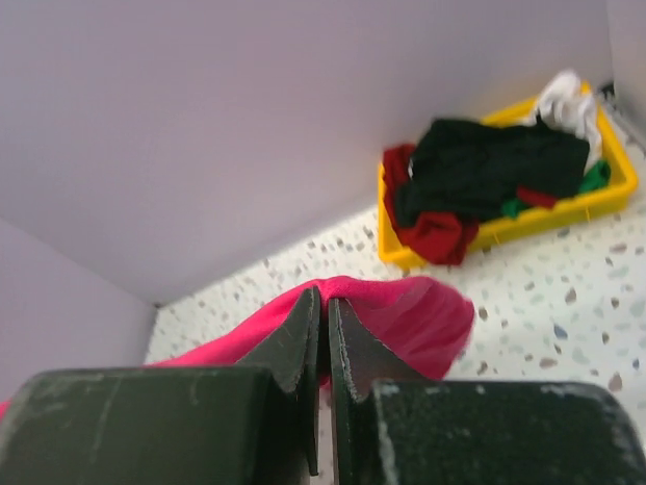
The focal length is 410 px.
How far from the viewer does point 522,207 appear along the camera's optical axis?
571mm

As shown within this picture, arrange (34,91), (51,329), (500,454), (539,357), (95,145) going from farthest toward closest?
(51,329), (95,145), (34,91), (539,357), (500,454)

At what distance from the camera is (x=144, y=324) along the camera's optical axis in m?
1.12

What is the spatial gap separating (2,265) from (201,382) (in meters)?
1.08

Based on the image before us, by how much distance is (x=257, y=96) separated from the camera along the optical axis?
2.324ft

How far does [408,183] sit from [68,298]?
0.83 m

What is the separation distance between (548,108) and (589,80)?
0.14 metres

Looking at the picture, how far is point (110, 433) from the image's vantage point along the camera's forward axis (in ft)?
0.10

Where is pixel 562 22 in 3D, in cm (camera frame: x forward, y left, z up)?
(62.5, -37.0, 34.0)

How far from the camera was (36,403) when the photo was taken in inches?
1.28

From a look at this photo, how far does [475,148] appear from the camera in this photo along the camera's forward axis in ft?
2.21

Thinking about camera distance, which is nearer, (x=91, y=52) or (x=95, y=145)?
(x=91, y=52)

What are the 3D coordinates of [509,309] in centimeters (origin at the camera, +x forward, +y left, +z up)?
(56.9, -26.3, -9.5)

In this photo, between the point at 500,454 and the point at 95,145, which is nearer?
the point at 500,454

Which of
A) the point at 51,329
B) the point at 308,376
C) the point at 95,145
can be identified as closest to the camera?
the point at 308,376

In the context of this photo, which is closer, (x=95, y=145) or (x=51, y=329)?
(x=95, y=145)

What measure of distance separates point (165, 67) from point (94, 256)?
0.55 m

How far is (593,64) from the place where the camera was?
67.2cm

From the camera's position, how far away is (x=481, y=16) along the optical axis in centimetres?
61.8

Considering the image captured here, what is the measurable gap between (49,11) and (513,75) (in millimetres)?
729

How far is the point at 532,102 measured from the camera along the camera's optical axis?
0.70 meters

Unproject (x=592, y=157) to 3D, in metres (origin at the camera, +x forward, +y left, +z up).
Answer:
(0.563, -0.377, 0.119)

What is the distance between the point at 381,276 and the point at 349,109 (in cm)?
30.2
